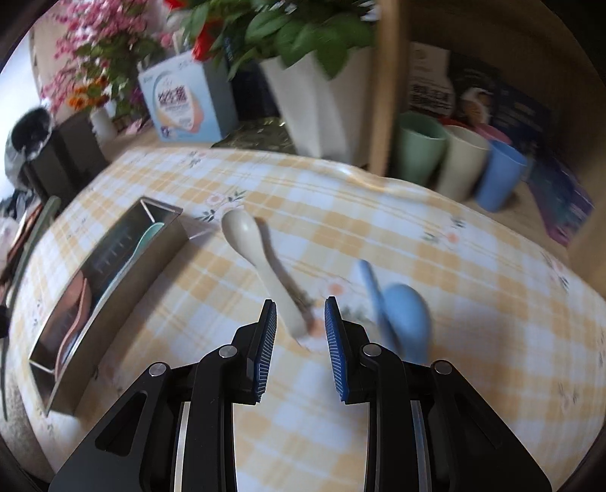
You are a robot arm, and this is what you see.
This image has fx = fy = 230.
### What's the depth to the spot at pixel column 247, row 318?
18.6 cm

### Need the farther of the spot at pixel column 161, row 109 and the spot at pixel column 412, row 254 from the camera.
The spot at pixel column 161, row 109

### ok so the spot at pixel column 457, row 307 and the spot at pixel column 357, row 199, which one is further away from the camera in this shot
The spot at pixel column 357, row 199

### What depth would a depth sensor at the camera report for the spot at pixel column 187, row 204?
29.1 cm

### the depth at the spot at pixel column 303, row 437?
12.4 cm

